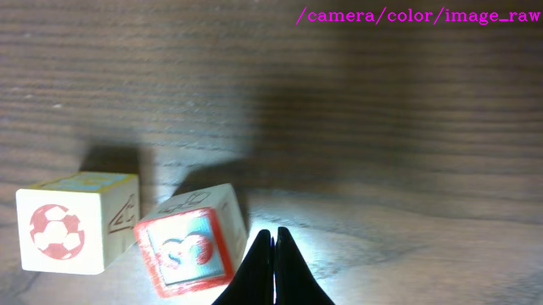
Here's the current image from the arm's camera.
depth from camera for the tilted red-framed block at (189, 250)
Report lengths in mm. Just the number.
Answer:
96
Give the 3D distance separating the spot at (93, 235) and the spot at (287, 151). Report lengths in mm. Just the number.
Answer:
79
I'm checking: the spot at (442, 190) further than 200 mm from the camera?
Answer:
no
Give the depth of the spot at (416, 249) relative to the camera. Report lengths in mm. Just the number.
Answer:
122
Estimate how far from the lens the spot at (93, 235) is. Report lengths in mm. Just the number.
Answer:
97
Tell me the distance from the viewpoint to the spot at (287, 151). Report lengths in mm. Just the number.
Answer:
119
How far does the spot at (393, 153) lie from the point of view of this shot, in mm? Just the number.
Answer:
117
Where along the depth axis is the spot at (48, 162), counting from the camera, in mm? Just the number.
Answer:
125
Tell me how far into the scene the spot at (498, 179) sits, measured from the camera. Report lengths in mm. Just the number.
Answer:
116
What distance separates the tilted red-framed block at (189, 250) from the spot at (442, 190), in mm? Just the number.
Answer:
106
